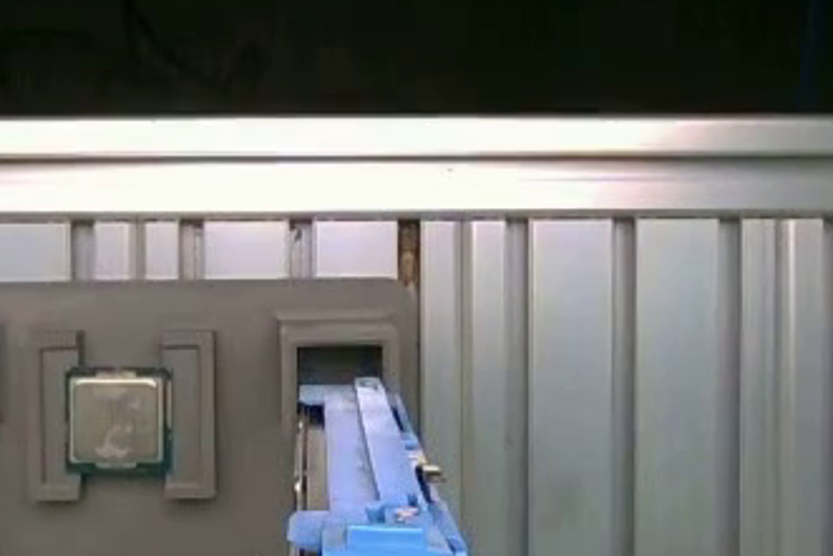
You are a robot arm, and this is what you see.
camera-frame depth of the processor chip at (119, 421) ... 344 millimeters
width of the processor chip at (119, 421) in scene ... 36 millimeters
